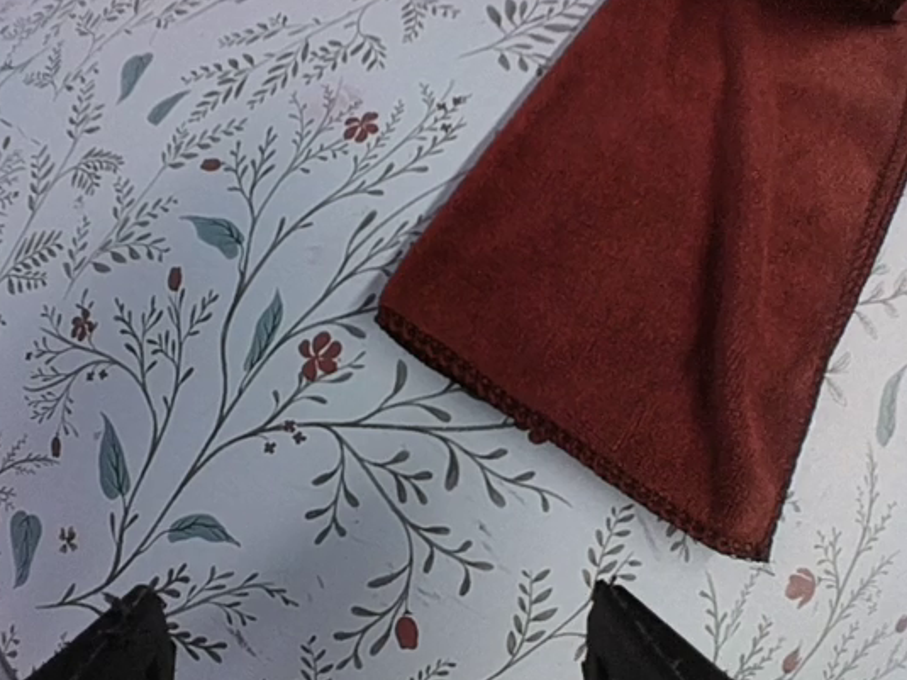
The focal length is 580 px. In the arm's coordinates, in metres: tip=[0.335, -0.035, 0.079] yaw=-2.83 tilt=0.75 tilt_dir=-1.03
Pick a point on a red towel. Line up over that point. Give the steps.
Red towel: pixel (639, 277)
Spot straight below the gripper: (431, 567)
Offset right in the image ~ 0.069 m
Offset up in the image ~ 0.085 m
Image right, in the arm's axes = (cos(yaw), sin(yaw)) = (cos(-2.83), sin(-2.83)) = (-0.952, -0.307)
Image up, in the arm's axes = (-sin(yaw), cos(yaw)) = (0.307, -0.952)
Move = offset right * image right + offset up * image up = 0.069 * (-0.952, -0.307) + 0.085 * (0.307, -0.952) = (-0.040, -0.102) m
Target = tip + move = (0.335, -0.035) + (-0.040, -0.102) = (0.295, -0.137) m
Distance to move = sqrt((-0.040)**2 + (-0.102)**2) = 0.110 m
Lined up before the move (within 0.02 m)? 0.110 >= 0.02, so no
